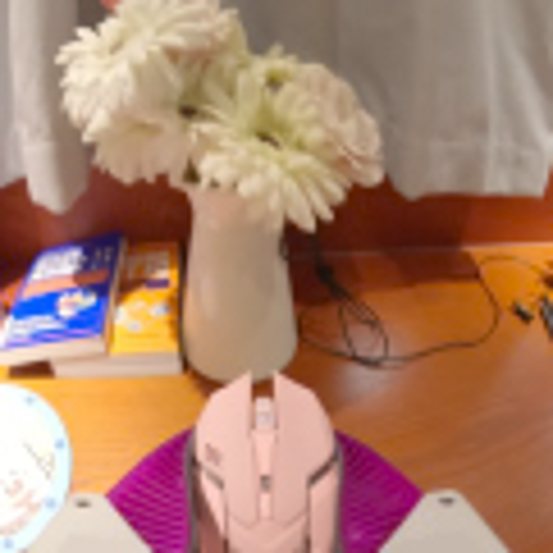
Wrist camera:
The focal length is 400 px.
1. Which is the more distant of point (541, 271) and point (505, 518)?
point (541, 271)
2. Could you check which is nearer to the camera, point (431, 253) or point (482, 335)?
point (482, 335)
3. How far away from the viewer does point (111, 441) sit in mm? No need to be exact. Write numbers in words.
three hundred forty-two millimetres
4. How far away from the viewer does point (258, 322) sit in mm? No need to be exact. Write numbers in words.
three hundred eighty-four millimetres
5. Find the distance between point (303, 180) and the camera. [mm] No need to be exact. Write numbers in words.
two hundred forty-four millimetres
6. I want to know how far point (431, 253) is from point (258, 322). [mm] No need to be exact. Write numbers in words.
three hundred ninety-one millimetres
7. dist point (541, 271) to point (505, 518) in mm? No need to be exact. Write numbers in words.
five hundred millimetres
